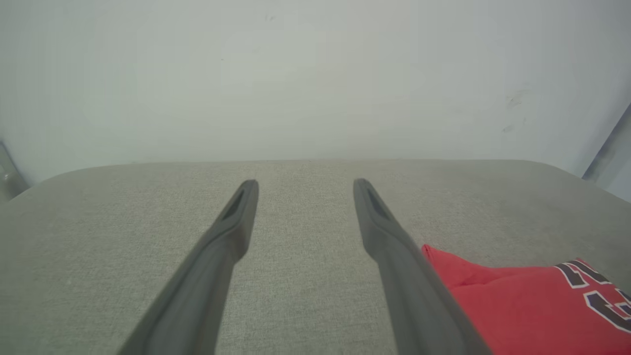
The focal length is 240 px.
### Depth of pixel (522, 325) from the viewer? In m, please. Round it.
Approximately 0.19 m

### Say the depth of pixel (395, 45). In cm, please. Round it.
Approximately 58 cm

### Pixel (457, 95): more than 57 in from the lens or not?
Nope

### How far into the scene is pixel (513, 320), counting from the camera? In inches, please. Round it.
Approximately 8 in

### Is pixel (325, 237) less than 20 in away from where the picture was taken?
Yep

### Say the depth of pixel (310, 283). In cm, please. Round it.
Approximately 23 cm

